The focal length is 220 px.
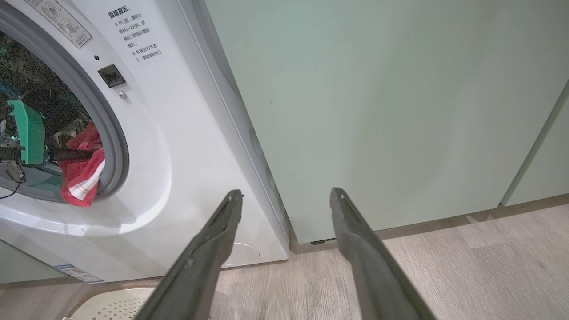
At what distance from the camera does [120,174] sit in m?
0.340

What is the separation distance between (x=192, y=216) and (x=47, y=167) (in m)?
0.321

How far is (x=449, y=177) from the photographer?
0.357 m

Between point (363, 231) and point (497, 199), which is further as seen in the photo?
point (497, 199)

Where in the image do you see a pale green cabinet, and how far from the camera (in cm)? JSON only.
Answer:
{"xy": [378, 110], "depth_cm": 27.4}

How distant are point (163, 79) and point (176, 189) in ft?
0.578

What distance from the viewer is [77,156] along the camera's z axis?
36.0 cm

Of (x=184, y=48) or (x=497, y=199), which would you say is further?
(x=497, y=199)

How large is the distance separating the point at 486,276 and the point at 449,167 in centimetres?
26.0

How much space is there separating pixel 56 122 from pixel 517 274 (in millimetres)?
1083

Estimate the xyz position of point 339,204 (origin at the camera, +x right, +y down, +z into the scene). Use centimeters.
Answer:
(2.4, 1.8, 9.2)

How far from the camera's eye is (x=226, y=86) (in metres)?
0.274

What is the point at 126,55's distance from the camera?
213 mm

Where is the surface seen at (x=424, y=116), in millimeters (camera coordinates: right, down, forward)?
(187, -61, 281)

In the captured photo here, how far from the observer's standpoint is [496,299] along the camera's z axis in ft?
1.226

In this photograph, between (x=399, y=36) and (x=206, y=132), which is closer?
(x=399, y=36)

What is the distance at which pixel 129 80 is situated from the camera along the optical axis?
9.69 inches

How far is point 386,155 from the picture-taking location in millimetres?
322

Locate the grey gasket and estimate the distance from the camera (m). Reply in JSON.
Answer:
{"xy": [114, 133], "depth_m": 0.292}
